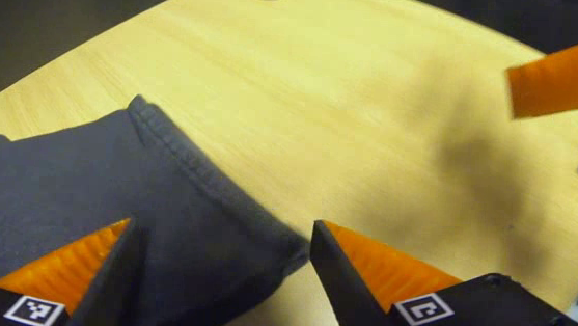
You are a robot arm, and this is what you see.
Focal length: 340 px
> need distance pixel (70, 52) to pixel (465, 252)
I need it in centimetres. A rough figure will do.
63 centimetres
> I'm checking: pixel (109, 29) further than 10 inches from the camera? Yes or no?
Yes
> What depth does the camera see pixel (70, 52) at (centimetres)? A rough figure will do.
44 centimetres
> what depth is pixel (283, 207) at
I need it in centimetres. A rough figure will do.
29 centimetres
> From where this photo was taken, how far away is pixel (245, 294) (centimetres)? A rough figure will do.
23 centimetres
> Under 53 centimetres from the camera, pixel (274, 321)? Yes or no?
Yes
